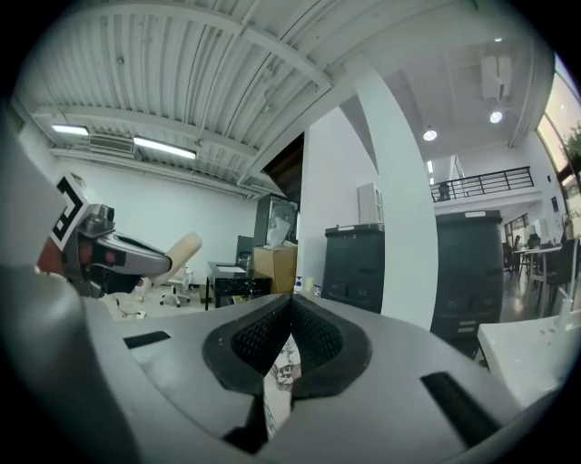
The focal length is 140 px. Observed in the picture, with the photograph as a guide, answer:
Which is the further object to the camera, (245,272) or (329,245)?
(245,272)

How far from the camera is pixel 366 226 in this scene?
0.88 metres

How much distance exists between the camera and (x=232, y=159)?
2.73 metres

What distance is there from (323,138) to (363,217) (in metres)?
1.32

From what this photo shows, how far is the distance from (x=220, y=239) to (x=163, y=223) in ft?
5.00

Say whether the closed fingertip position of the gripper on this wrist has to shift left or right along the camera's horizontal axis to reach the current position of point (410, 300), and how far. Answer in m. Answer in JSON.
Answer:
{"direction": "right", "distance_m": 0.471}

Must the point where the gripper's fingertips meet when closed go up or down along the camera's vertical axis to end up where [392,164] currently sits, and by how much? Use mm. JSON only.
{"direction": "up", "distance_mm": 358}

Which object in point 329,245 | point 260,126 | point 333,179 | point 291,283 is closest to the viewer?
point 329,245

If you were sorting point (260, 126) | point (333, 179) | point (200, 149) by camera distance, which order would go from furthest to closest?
1. point (200, 149)
2. point (260, 126)
3. point (333, 179)

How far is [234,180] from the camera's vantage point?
3.65 metres

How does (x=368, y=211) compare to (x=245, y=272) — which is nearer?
(x=245, y=272)

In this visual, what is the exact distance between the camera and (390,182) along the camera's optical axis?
533mm

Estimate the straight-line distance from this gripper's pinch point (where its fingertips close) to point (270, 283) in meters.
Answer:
1.26

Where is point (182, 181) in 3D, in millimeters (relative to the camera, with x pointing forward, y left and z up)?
(2954, 2887, 1249)

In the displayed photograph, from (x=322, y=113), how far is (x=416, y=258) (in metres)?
1.75

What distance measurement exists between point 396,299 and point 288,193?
9.329 ft

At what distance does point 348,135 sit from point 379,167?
2.31 metres

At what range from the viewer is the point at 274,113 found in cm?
162.6

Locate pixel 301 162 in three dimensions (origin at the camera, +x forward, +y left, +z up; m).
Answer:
(2.407, -0.194, 1.238)

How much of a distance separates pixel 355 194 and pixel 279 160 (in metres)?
1.55

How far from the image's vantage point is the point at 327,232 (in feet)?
3.73

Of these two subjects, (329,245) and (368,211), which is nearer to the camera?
(329,245)

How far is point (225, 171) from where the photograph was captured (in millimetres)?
3262

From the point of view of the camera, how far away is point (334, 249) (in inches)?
43.46

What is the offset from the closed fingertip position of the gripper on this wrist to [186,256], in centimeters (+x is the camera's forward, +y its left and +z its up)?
(7.3, 15.5, 1.0)

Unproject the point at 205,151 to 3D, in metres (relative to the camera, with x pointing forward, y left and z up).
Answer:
(2.427, 1.834, 1.653)

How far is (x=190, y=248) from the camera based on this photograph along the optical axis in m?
0.18
